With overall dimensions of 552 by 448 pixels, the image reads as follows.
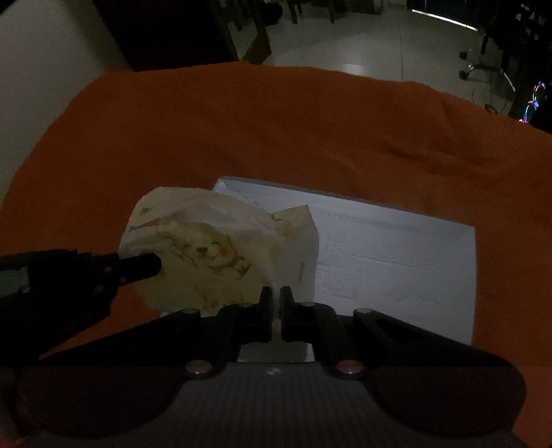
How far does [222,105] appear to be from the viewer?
0.411 meters

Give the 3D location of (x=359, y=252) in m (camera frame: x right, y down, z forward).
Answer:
(0.077, 0.018, 0.246)

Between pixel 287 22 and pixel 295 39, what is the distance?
0.412 meters

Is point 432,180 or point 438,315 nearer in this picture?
point 438,315

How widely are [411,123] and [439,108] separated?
0.251 feet

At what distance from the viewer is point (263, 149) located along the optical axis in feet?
1.153

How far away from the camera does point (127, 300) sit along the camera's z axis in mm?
293

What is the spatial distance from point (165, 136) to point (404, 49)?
5.418ft

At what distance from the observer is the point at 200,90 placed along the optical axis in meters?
0.448

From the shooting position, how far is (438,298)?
208 millimetres

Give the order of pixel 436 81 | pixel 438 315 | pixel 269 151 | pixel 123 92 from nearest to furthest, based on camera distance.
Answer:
pixel 438 315 < pixel 269 151 < pixel 123 92 < pixel 436 81

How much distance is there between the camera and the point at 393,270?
0.758 feet

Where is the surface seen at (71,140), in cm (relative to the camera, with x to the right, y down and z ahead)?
(-61.1, -27.2, 52.3)

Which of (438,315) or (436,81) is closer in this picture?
(438,315)

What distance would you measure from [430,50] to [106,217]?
196.9 cm

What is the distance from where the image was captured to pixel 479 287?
0.756 ft

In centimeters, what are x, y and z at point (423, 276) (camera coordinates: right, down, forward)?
(13.8, 4.2, 22.1)

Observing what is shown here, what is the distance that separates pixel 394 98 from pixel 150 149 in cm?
43.0

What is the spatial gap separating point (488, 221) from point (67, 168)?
849mm

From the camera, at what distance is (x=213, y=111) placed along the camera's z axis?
1.341ft

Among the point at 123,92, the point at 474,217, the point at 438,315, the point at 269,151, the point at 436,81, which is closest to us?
the point at 438,315

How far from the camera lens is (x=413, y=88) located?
0.356m

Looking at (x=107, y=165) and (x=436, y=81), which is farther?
(x=436, y=81)
